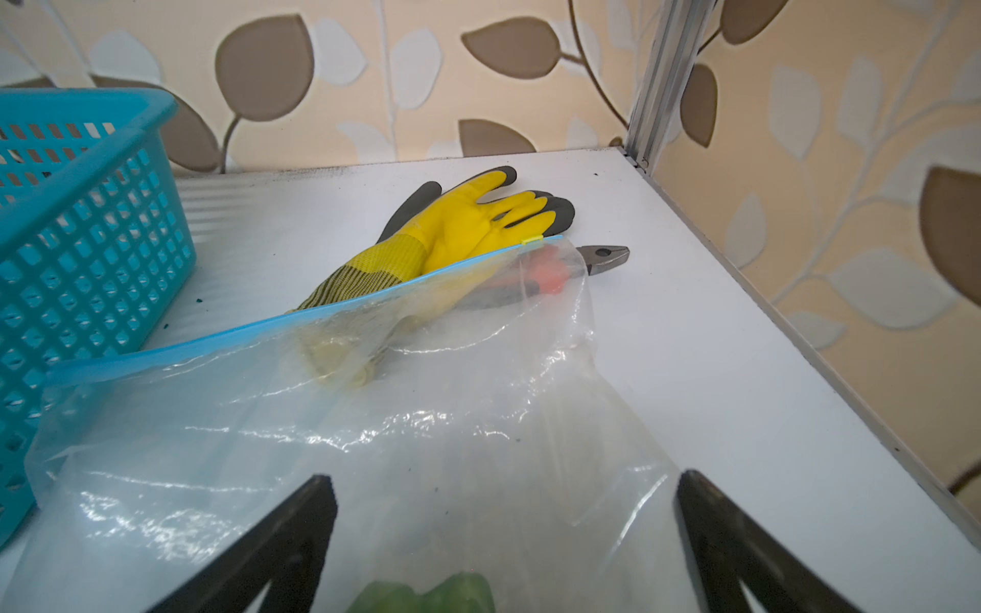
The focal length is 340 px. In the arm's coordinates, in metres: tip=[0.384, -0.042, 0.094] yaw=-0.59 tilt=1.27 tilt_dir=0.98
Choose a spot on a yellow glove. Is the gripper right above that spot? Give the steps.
Yellow glove: at (461, 223)
Spot straight below the gripper: (495, 568)
Offset right in the image ~ -0.031 m
Offset up in the image ~ 0.204 m
Image right, in the arm's axes = (cos(yaw), sin(yaw)) = (cos(-0.59), sin(-0.59)) = (0.831, -0.556)
Image up, in the arm's axes = (-sin(yaw), cos(yaw)) = (0.556, 0.831)
Move = offset right * image right + offset up * image up = -0.031 * (0.831, -0.556) + 0.204 * (0.556, 0.831) = (0.088, 0.187) m
Goal = tip + move = (0.384, -0.042) + (0.088, 0.187) = (0.472, 0.145) m
Distance to move = sqrt(0.088**2 + 0.187**2) = 0.207 m
Lined up (within 0.02 m)? 0.207 >= 0.02, so no
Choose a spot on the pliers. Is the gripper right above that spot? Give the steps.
Pliers: at (604, 256)
Spot straight below the gripper: (495, 568)
Offset right in the image ~ 0.088 m
Offset up in the image ~ 0.201 m
Image right, in the arm's axes = (cos(yaw), sin(yaw)) = (cos(-0.59), sin(-0.59)) = (0.831, -0.556)
Image up, in the arm's axes = (-sin(yaw), cos(yaw)) = (0.556, 0.831)
Move = offset right * image right + offset up * image up = 0.088 * (0.831, -0.556) + 0.201 * (0.556, 0.831) = (0.185, 0.118) m
Goal = tip + move = (0.384, -0.042) + (0.185, 0.118) = (0.569, 0.076) m
Distance to move = sqrt(0.185**2 + 0.118**2) = 0.219 m
Lined up (within 0.02 m)? 0.219 >= 0.02, so no
